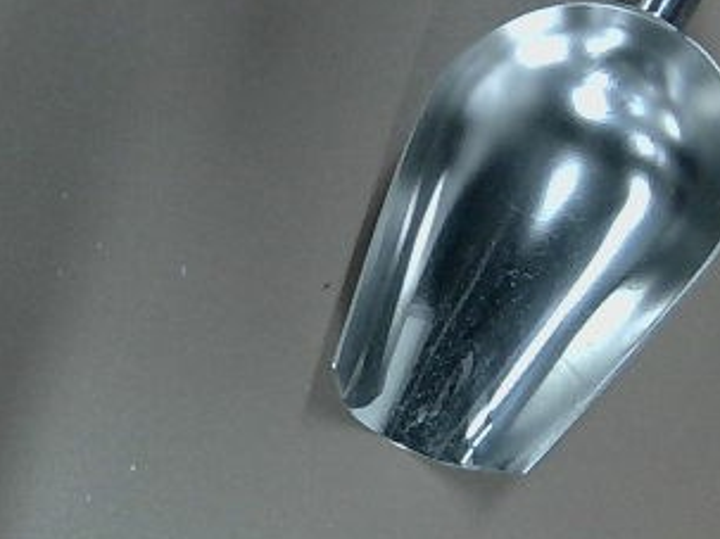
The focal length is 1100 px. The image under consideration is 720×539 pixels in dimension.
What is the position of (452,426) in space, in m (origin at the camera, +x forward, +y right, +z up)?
(0.345, 0.028, -0.048)

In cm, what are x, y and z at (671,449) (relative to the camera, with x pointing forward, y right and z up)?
(37.0, 10.1, -5.9)

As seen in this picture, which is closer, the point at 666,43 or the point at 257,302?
the point at 666,43

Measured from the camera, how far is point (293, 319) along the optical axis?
0.35 meters

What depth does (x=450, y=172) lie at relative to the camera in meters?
0.33

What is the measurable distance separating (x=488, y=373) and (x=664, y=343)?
0.219 feet

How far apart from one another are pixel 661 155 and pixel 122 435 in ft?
0.60

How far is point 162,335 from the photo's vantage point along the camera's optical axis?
34.1cm

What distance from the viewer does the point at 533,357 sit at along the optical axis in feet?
1.11

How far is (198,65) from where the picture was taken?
1.122 feet

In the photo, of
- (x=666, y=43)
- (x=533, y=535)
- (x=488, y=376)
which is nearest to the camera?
(x=666, y=43)

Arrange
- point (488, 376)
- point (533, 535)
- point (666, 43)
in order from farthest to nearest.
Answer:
point (533, 535), point (488, 376), point (666, 43)

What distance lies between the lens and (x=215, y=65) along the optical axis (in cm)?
34.3

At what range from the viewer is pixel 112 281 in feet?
1.11

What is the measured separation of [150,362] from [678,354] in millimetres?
171

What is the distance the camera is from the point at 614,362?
33.5 centimetres

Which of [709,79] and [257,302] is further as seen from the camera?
[257,302]

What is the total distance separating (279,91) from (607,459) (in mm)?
159

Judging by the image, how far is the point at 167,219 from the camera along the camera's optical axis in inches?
13.42

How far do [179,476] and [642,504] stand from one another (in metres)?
0.15

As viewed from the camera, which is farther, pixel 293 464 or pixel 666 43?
pixel 293 464

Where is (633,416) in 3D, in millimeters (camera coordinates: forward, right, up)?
(368, 88, -48)

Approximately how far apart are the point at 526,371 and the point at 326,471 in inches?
2.77
